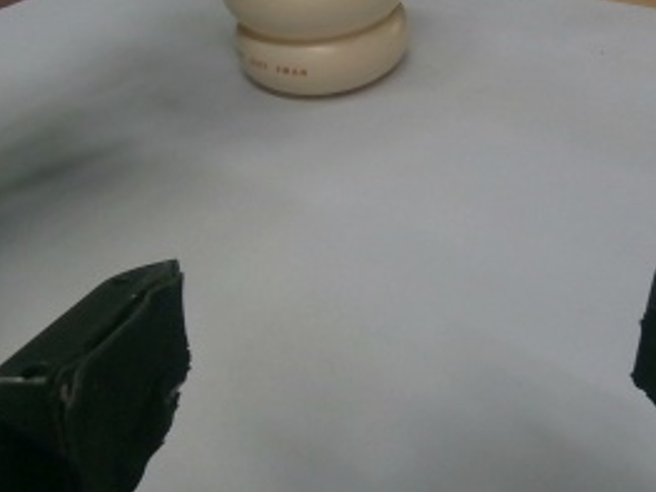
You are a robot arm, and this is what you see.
When point [400, 71] and point [642, 213] are compared by camera distance, the farther is point [400, 71].
Straight-line distance, point [592, 193] to point [642, 213]: 22mm.
Looking through the camera, point [592, 193] is about 230mm away.
Seen from the camera, point [78, 231] lies further off than point [135, 433] by about 176mm.
The z-distance from the camera to point [559, 278] is 200mm.
The image puts point [61, 106] at a depth of 334mm.
